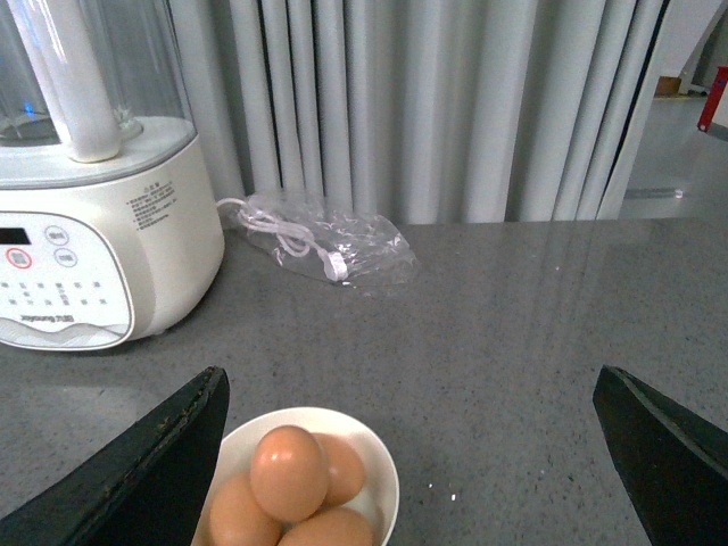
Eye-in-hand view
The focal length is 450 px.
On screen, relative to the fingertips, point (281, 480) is lower.
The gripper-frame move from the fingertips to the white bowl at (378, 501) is 1 mm to the left, 175 mm down and 87 mm forward.
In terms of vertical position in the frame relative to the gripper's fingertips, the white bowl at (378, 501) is further down.
